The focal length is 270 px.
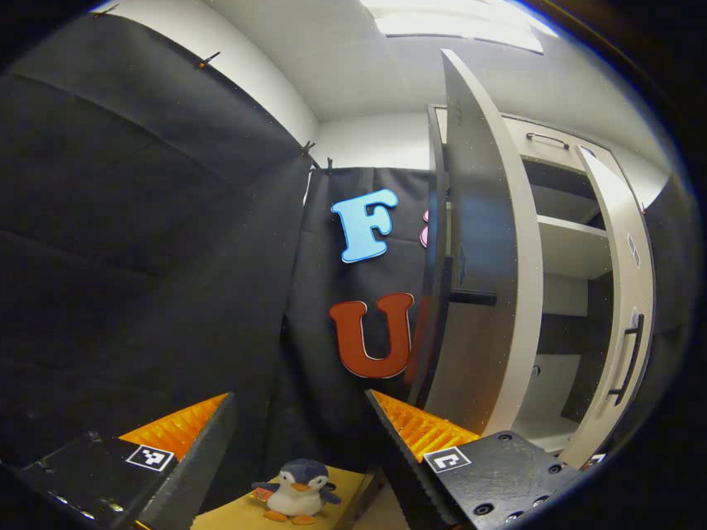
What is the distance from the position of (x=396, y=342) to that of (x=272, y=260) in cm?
57.0

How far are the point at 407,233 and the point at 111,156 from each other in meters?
1.011

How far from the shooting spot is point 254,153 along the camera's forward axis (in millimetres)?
799

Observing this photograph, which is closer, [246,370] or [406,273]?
[246,370]

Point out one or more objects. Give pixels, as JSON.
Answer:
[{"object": "penguin plush", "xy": [296, 490]}]

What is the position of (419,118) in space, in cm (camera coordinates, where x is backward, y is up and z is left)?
(-174.2, 129.1, -56.9)

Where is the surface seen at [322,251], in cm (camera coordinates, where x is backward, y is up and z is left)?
(-111.2, 6.5, 12.8)

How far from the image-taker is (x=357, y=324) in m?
0.953

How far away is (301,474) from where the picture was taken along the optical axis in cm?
39.7

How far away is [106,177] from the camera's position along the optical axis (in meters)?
0.325

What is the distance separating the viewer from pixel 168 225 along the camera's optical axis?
0.512 metres

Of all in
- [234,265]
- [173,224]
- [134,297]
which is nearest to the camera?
[134,297]

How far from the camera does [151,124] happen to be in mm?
389

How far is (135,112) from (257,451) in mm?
1357

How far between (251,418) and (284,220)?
2.970 feet

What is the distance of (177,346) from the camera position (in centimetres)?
53.7

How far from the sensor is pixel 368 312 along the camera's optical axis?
99.2 cm

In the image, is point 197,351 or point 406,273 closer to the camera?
point 197,351
